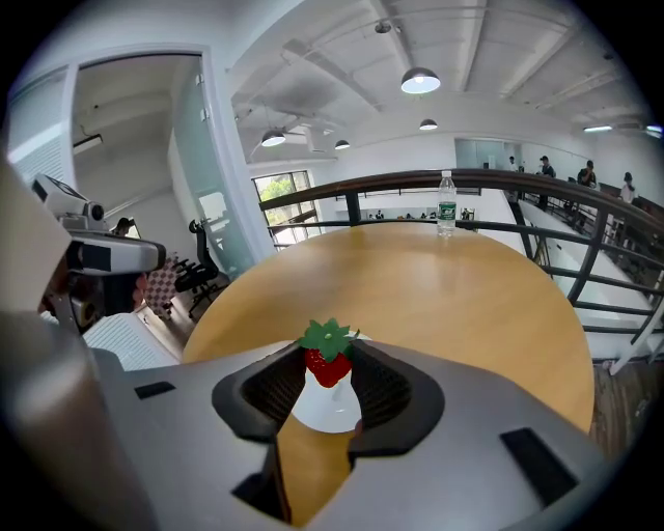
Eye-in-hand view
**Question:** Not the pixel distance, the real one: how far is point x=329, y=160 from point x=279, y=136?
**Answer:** About 356 cm.

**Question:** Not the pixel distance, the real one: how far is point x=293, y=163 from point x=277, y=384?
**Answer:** About 586 cm.

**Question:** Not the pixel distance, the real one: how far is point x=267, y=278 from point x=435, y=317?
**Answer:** About 49 cm.

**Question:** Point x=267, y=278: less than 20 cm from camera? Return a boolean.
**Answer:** False

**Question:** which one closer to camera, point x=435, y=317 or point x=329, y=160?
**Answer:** Point x=435, y=317 is the nearer one.

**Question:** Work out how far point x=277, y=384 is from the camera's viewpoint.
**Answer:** The depth is 7 cm.

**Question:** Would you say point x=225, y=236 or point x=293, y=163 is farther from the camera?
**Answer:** Point x=293, y=163 lies farther out.

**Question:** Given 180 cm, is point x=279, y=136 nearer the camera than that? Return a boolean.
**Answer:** False

